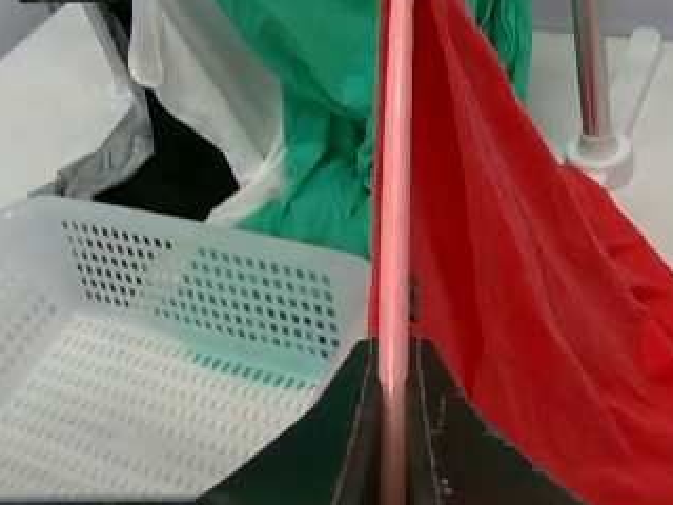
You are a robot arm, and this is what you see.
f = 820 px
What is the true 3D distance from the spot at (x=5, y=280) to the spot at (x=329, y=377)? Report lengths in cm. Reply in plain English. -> The estimated distance from the spot at (x=329, y=377) to the spot at (x=5, y=280) is 27.4 cm.
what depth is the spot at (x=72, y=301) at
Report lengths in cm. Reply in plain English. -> Seen from the camera, the spot at (x=72, y=301) lies at a depth of 71.5 cm.
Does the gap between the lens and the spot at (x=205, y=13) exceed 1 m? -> No.
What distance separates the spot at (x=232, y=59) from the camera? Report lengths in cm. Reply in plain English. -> From the lens, the spot at (x=232, y=59) is about 66.8 cm away.
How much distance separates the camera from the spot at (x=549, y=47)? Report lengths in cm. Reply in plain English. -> The z-distance from the camera to the spot at (x=549, y=47) is 85.9 cm.
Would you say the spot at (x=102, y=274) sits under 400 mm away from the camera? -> No.
